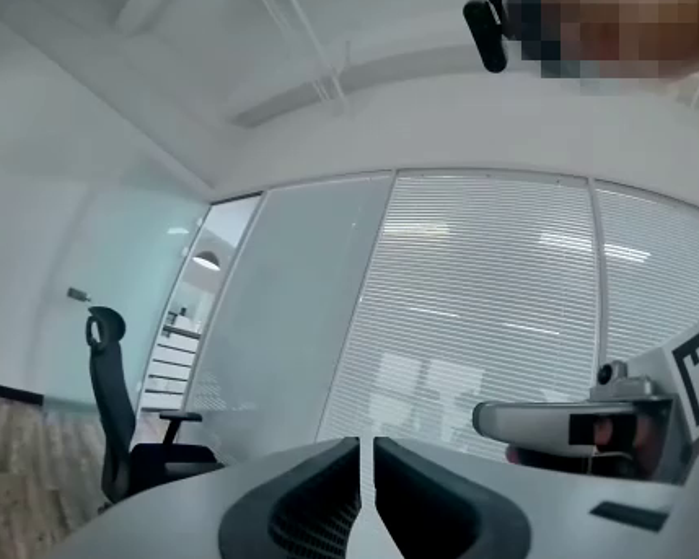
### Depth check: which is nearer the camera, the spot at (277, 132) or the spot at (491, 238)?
spot at (491, 238)

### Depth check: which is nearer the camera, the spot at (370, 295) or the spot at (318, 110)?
spot at (370, 295)

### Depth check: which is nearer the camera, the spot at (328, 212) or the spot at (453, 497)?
spot at (453, 497)

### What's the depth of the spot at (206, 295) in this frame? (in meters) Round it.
2.6

